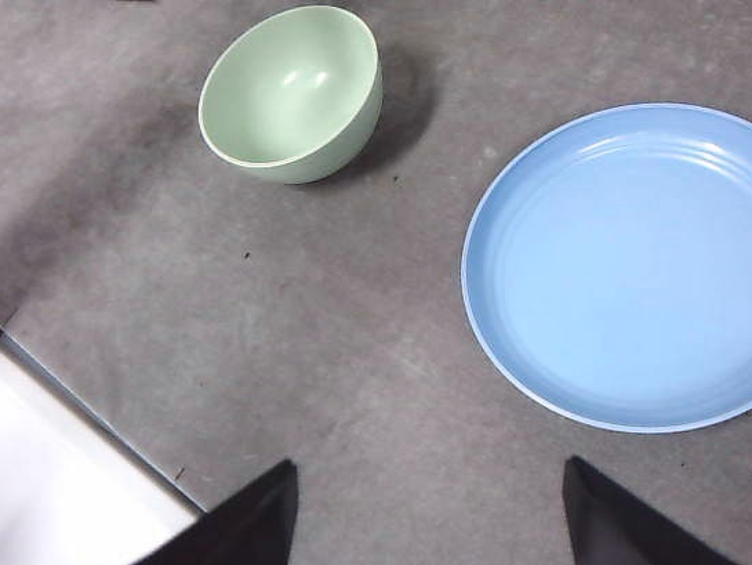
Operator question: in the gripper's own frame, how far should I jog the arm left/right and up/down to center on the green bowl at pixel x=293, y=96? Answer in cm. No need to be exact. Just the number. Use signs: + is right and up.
(-11, 7)
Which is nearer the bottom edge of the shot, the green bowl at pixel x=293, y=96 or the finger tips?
the finger tips
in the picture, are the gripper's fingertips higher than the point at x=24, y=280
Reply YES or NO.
NO
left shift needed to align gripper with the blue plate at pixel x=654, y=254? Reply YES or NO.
NO
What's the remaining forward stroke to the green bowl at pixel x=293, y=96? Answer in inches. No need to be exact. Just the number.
17
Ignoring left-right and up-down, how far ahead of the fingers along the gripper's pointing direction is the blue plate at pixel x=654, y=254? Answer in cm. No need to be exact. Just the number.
25
